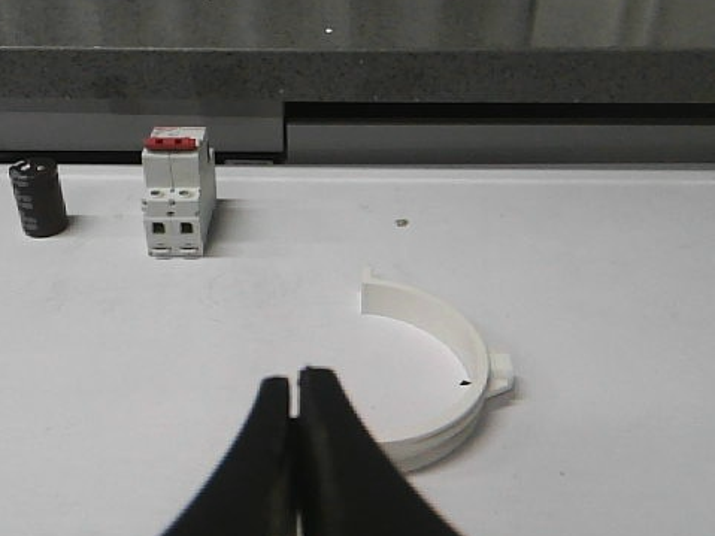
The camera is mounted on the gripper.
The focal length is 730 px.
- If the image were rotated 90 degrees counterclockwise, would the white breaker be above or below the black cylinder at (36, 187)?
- Above.
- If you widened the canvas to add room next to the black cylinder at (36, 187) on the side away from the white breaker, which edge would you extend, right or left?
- Left.
